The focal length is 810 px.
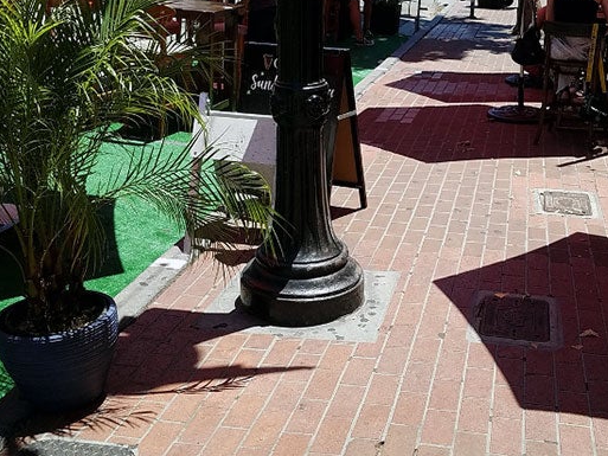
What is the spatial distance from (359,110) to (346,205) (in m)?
3.04

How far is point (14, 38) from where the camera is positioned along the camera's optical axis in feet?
9.90

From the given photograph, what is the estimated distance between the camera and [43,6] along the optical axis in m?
3.22

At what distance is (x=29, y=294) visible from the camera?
3.37 meters

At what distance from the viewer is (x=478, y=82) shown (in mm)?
10379

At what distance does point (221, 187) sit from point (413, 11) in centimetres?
1579

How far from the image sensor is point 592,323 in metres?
4.13

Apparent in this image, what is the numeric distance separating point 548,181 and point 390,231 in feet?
5.65

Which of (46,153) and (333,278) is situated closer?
(46,153)

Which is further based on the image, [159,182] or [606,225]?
[606,225]

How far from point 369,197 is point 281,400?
9.38 ft

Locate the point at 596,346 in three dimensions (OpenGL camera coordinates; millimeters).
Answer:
(1437, -584, -3904)

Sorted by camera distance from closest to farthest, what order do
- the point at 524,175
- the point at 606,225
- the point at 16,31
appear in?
the point at 16,31 < the point at 606,225 < the point at 524,175

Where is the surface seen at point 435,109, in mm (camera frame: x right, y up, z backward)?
(1468, 1322, -8924)

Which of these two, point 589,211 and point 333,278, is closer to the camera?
point 333,278

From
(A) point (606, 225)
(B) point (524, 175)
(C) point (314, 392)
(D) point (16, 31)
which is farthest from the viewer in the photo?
(B) point (524, 175)

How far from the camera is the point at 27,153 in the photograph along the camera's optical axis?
122 inches

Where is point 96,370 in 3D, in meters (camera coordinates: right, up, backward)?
(-0.84, -0.58, -3.45)

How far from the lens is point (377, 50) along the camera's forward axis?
12.7 metres

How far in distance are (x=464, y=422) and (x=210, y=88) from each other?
1.92 metres

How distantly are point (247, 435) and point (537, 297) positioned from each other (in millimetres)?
1925

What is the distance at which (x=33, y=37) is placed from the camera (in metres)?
3.01

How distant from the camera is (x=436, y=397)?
3.54m
